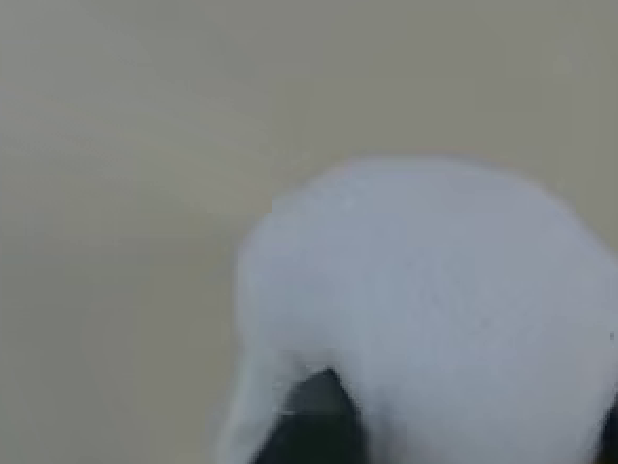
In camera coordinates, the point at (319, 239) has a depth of 3.5 in.
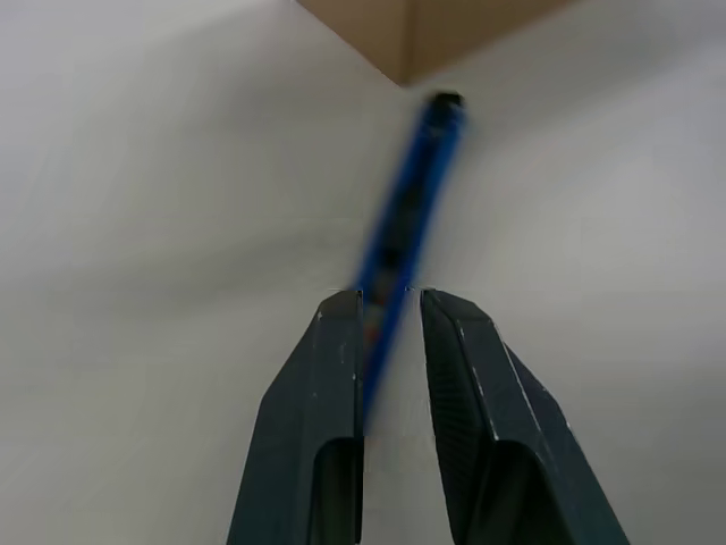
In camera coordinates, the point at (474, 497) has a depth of 2.5 in.
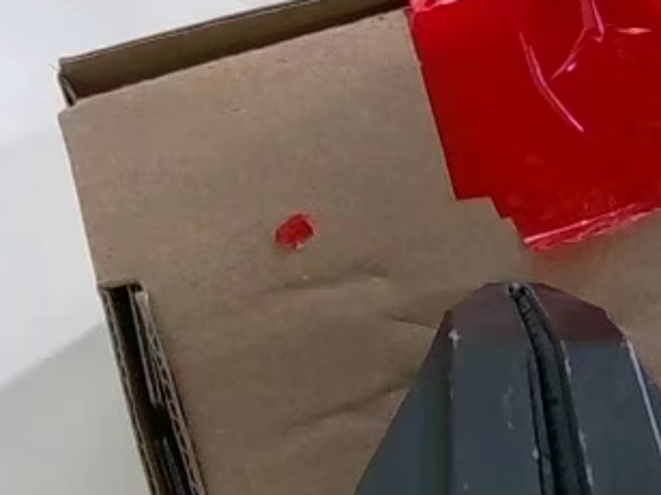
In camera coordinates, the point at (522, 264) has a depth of 4.2 in.
